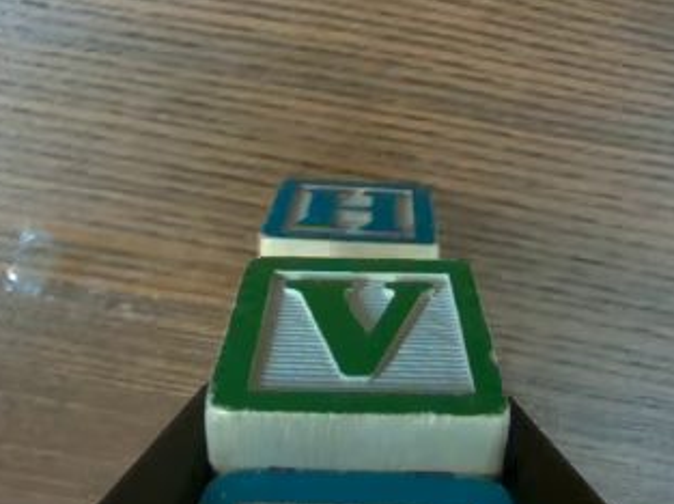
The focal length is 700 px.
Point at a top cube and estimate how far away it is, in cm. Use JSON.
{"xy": [337, 218], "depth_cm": 11.3}
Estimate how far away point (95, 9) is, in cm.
13.3
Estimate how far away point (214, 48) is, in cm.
13.5
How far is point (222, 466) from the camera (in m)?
0.075
